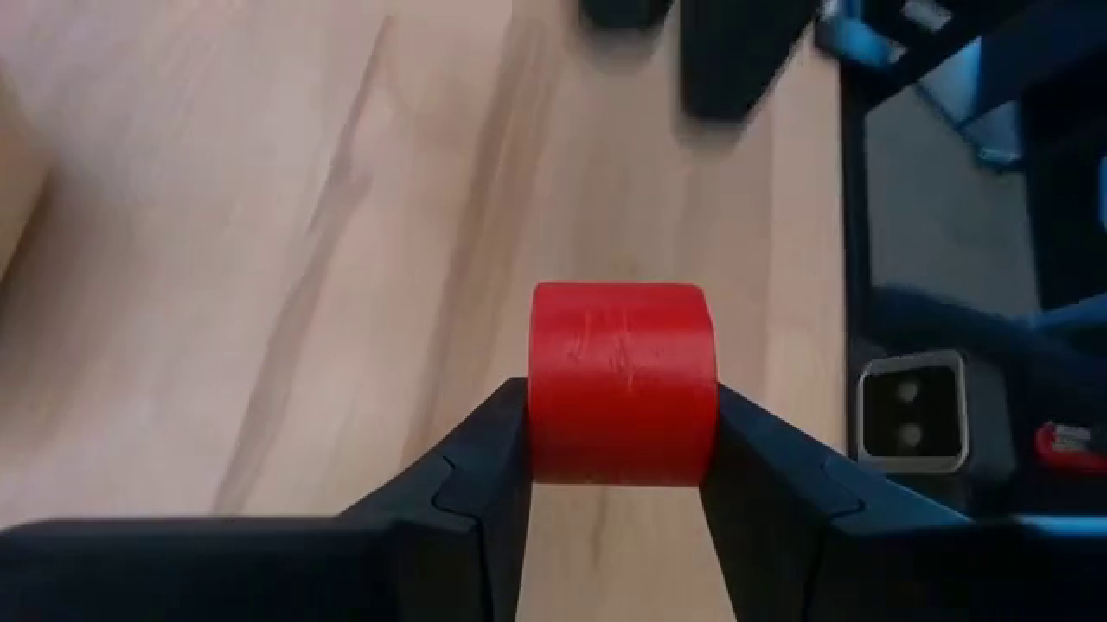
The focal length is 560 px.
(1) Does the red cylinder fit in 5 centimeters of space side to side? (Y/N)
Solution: Y.
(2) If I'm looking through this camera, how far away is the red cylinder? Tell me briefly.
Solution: About 9.0 centimeters from the camera.
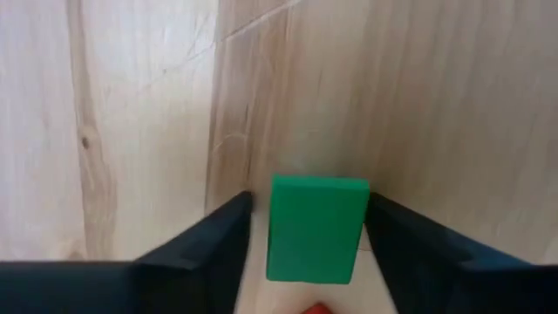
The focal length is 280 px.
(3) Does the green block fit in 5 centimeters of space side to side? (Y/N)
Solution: Y.
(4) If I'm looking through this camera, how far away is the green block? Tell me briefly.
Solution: About 8.5 centimeters from the camera.
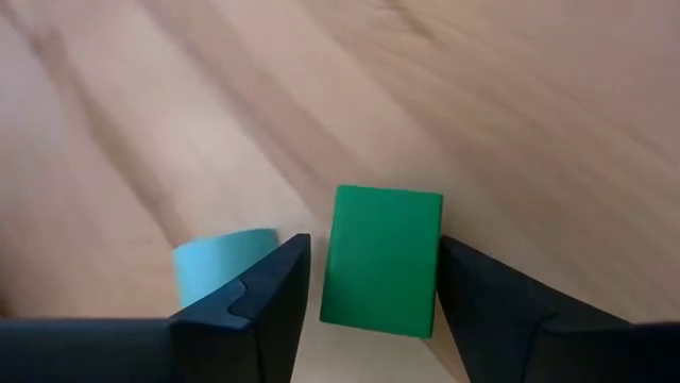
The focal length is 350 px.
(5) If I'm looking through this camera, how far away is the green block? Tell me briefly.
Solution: About 9.0 centimeters from the camera.
